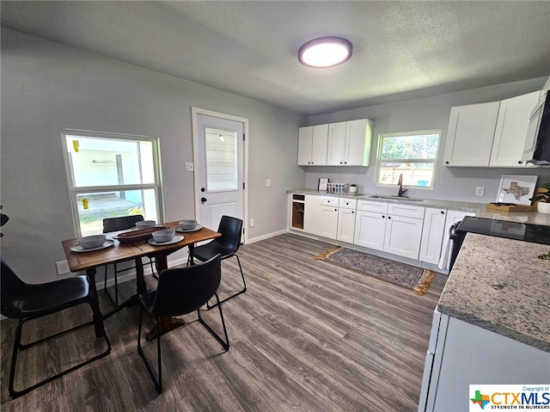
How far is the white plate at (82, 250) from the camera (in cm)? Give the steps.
Opposite edges: (70, 250), (114, 242)
Actual span ≈ 32.8 cm
Span in the image = √((114 - 70)² + (250 - 242)²) = 45 px
Focal length ≈ 220 px
Distance = focal length · actual span / span in the image = 220 · 32.8 / 45 = 160.4 cm
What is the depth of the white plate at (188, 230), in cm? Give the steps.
Opposite edges: (174, 229), (203, 227)
Actual span ≈ 27.8 cm
Span in the image = √((203 - 174)² + (229 - 227)²) = 29 px
Distance = focal length · actual span / span in the image = 220 · 27.8 / 29 = 210.9 cm
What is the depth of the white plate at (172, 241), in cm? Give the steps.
Opposite edges: (148, 243), (184, 238)
Actual span ≈ 28.5 cm
Span in the image = √((184 - 148)² + (243 - 238)²) = 36 px
Distance = focal length · actual span / span in the image = 220 · 28.5 / 36 = 174.2 cm
